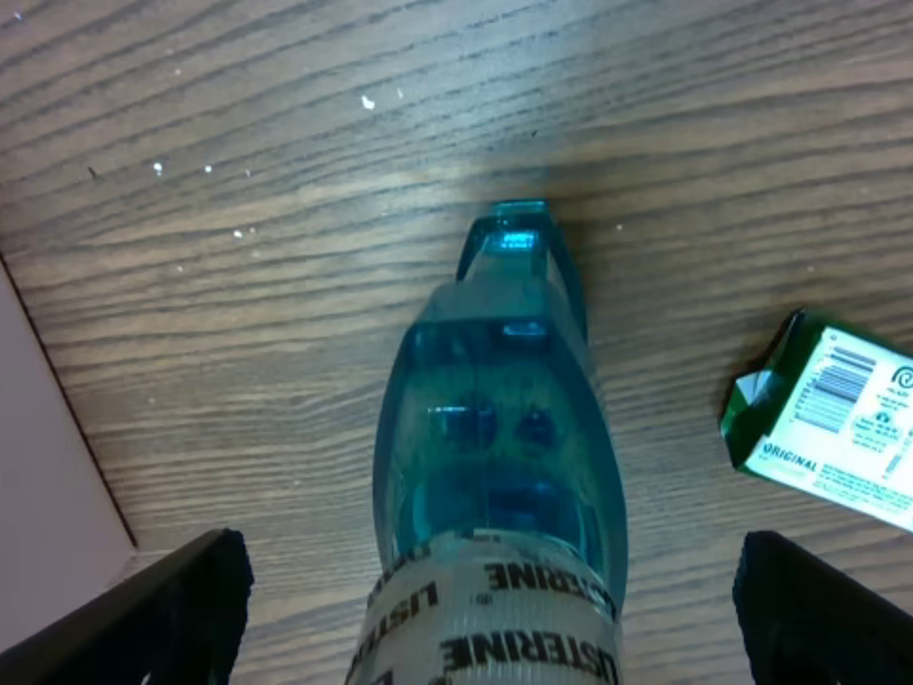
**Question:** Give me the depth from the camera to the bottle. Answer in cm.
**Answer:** 6.5

